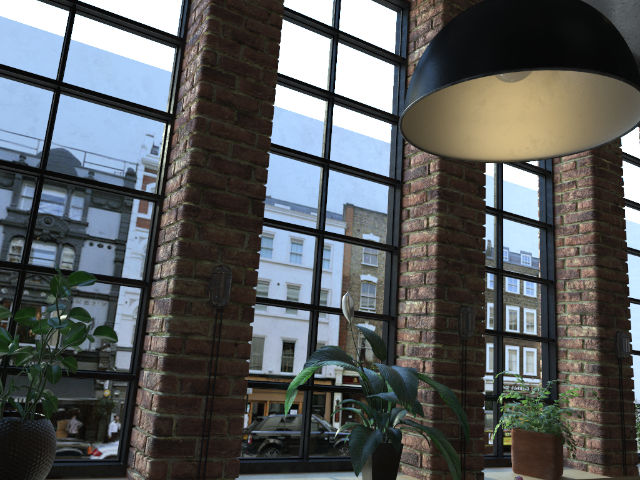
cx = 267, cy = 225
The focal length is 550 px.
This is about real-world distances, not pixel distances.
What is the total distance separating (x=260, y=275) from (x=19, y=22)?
134 centimetres

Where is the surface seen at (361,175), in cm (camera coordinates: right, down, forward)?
(46, -25, 270)

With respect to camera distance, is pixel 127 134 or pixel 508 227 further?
pixel 508 227

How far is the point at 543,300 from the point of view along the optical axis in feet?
10.7

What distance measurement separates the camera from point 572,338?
3.12 metres

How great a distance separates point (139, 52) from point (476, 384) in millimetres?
2056

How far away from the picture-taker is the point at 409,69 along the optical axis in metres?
2.90

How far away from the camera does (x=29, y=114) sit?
1.99 metres

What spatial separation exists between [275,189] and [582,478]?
2081 mm

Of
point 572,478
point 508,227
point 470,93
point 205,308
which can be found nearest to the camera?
point 470,93

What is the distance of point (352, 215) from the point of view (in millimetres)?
2650

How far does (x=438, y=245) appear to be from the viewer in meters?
2.50

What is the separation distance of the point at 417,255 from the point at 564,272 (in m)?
1.22

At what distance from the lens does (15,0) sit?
6.65 ft

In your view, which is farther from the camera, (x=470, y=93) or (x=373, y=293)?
(x=373, y=293)

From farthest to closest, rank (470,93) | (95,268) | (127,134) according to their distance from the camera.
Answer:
1. (127,134)
2. (95,268)
3. (470,93)

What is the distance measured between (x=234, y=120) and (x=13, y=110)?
0.79 metres

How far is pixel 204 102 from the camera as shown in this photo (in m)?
2.02

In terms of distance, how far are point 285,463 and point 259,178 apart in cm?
116

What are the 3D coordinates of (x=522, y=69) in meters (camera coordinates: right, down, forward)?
(0.49, -0.30, 1.06)

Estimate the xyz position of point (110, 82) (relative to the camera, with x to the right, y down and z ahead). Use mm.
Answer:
(-618, -562, 2156)

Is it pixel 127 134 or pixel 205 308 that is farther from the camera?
pixel 127 134

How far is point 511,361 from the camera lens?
304cm
